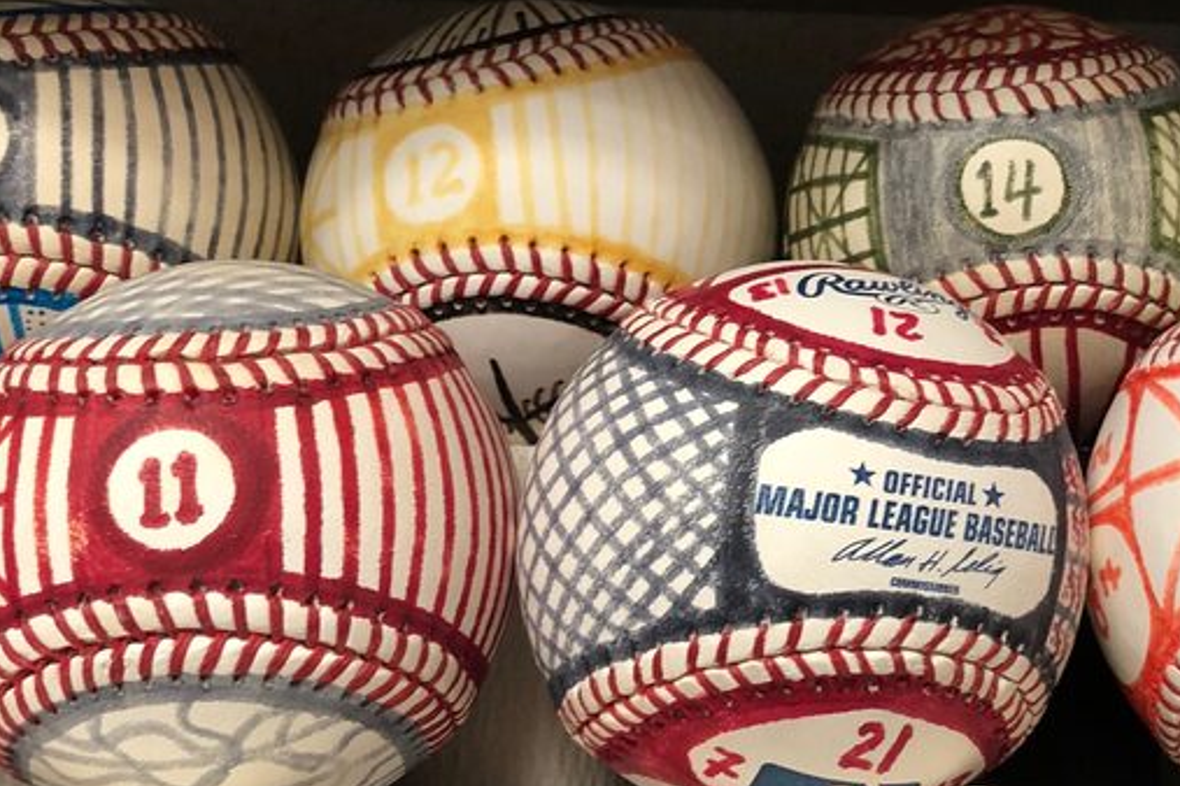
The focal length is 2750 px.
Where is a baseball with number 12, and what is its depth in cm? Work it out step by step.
Pixel: (804, 547)
Edges: (557, 696), (1055, 398)
Apparent size = √((1055 - 557)² + (696 - 398)²) = 580 px
True size ≈ 7.3 cm
Distance = focal length · true size / apparent size = 2750 · 7.3 / 580 = 34.6 cm
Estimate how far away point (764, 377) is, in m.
0.35
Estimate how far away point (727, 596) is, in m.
0.34
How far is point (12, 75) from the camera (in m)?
0.39
